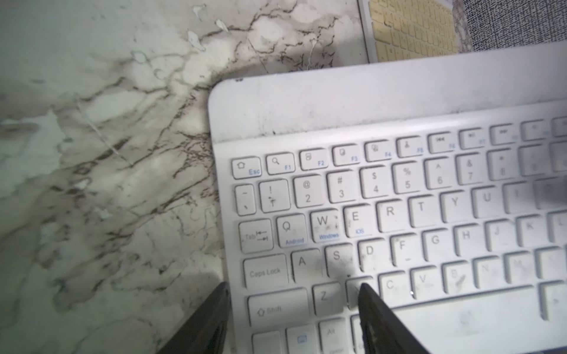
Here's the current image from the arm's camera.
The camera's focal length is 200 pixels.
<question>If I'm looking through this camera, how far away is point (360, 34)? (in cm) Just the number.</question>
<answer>16.1</answer>
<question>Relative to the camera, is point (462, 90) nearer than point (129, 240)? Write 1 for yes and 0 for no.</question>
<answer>0</answer>
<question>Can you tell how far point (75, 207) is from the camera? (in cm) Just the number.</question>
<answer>6.8</answer>
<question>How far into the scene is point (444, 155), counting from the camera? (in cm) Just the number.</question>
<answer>9.5</answer>
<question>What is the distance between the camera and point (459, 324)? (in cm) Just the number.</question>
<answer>9.2</answer>
